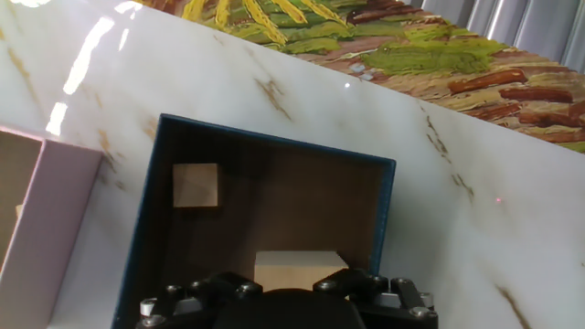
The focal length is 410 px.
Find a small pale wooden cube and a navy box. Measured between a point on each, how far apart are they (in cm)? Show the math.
Small pale wooden cube: pixel (196, 183), depth: about 29.5 cm
Navy box: pixel (305, 191), depth: about 32.0 cm
Difference in the image plane: about 7.9 cm
Depth difference = 32.0 - 29.5 = 2.5 cm
Distance = sqrt(difference in the image plane^2 + depth difference^2) = sqrt(7.9^2 + 2.5^2) = 8.3 cm
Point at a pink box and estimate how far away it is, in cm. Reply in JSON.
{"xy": [47, 167], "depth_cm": 26.7}
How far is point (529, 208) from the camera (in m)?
0.32
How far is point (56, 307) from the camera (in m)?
0.32
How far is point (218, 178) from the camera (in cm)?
30.2
